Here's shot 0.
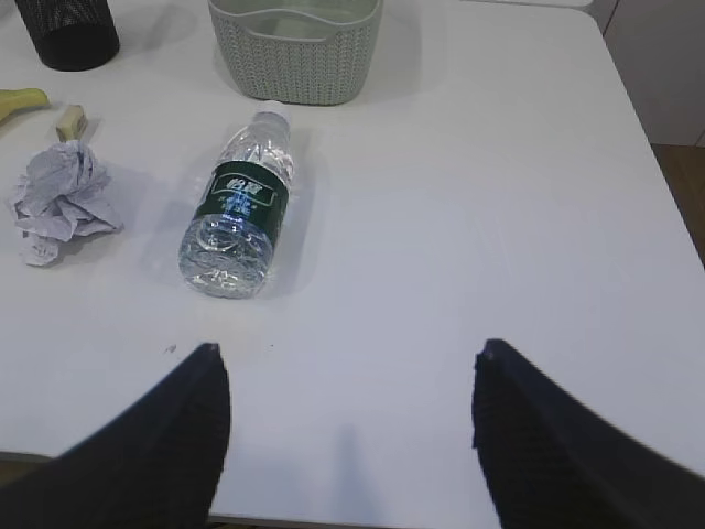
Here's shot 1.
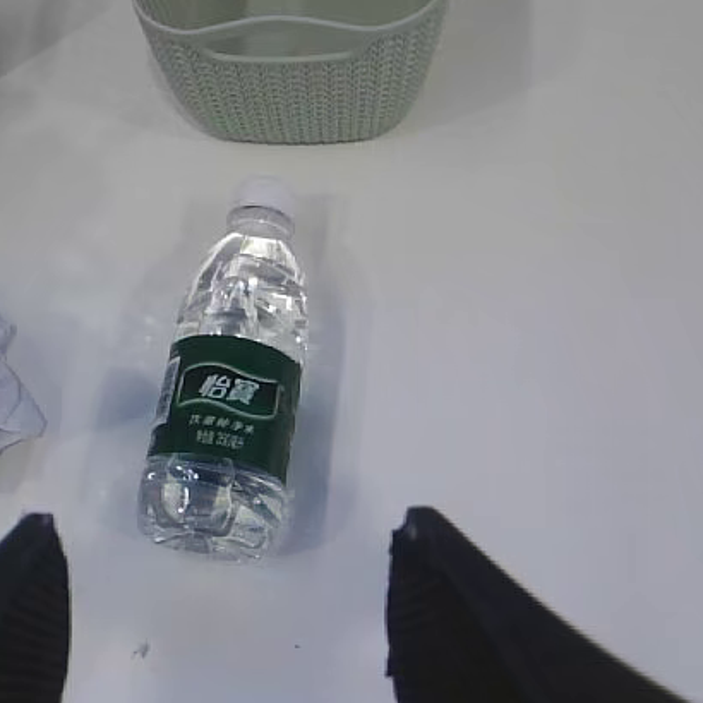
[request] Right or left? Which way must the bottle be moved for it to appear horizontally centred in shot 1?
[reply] Right
